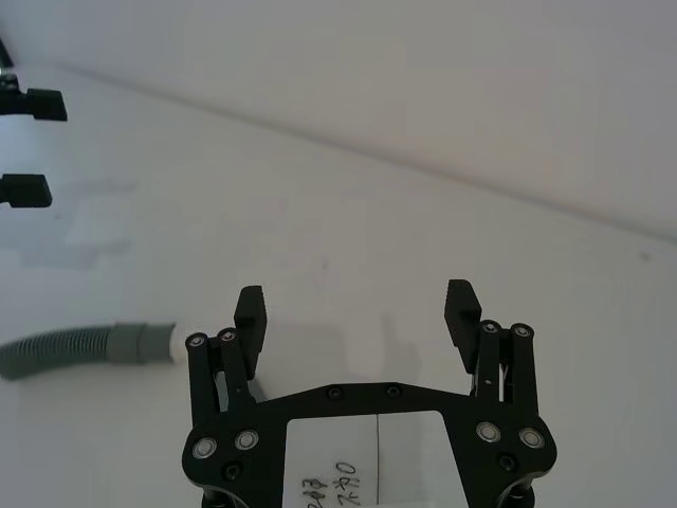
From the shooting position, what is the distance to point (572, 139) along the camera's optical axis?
35.8 centimetres

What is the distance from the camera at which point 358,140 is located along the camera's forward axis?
1.503ft

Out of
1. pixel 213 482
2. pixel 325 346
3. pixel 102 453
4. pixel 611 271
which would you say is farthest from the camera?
pixel 611 271

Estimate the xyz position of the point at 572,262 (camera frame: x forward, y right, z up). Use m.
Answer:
(0.367, 0.206, -0.008)

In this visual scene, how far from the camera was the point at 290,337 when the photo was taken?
0.294m

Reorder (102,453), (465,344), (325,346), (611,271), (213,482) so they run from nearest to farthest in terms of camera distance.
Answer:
(213,482)
(465,344)
(102,453)
(325,346)
(611,271)

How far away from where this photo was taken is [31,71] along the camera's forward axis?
0.590 metres

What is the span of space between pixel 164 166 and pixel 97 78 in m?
0.258

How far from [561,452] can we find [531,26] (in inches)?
12.09

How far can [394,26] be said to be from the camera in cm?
37.0

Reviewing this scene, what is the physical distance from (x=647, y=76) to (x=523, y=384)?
30.2 cm

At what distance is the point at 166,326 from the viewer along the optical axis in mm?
286

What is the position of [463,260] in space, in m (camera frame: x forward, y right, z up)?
(0.357, 0.106, -0.006)

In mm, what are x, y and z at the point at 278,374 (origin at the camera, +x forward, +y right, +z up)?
(273, -41, -79)

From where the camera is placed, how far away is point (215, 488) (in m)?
0.097

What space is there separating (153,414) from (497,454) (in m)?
0.218

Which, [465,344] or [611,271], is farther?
[611,271]

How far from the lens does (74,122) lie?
19.38 inches

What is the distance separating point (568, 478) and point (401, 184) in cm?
28.9

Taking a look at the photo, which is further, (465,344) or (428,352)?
(428,352)

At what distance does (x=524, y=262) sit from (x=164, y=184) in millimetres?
348

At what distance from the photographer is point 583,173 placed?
0.372 metres

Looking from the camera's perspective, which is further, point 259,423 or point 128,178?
point 128,178
